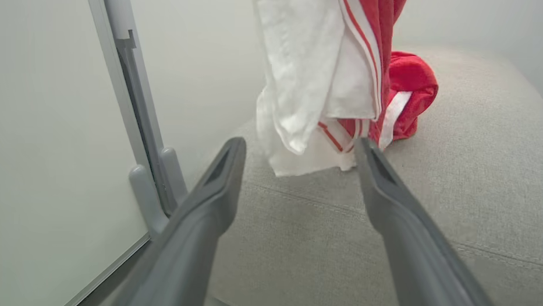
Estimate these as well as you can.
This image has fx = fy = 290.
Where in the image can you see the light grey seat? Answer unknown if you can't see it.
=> (495,181)
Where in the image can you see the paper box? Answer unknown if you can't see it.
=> unknown
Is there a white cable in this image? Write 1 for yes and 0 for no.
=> 0
